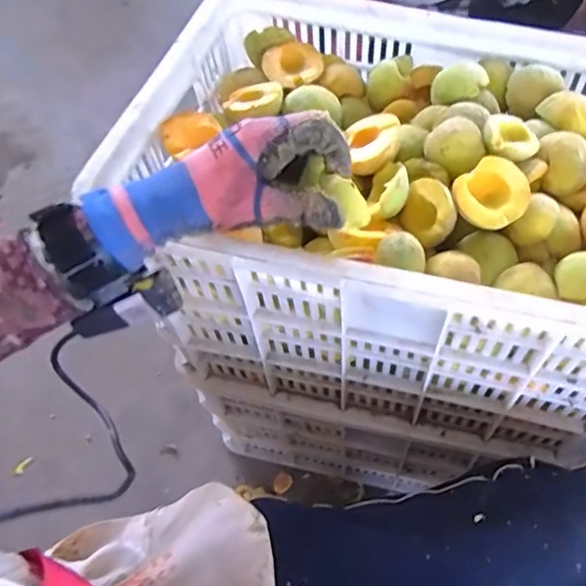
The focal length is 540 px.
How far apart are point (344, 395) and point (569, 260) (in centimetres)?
29.3

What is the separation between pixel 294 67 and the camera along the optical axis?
0.573m

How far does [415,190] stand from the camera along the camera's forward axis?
0.450 meters

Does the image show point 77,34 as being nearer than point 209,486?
No

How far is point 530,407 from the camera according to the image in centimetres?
49.7

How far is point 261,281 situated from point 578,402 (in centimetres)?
31.0

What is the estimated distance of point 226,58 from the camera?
610mm

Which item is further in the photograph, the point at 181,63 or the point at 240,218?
the point at 181,63

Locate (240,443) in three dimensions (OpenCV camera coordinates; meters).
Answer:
(-0.080, 0.250, 0.895)

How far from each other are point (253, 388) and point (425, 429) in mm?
207

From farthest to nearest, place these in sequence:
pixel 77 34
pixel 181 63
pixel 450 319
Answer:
pixel 77 34 > pixel 181 63 > pixel 450 319

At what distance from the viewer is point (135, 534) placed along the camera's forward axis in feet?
1.459

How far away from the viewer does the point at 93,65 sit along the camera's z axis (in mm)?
1604

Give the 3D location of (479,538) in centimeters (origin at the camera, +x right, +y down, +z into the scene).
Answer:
(14.8, 19.5, 39.8)

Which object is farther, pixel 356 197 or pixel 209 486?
pixel 209 486

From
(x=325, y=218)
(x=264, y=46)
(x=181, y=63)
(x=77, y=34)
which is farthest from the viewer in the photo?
(x=77, y=34)

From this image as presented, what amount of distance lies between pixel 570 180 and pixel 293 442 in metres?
0.527

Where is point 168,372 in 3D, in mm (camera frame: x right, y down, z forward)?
(-218, 146, 1014)

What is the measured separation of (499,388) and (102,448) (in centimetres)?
73.9

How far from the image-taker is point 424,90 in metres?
0.571

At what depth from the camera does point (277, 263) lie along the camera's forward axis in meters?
0.397

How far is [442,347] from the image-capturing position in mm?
454

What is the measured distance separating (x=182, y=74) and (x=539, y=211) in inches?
13.89
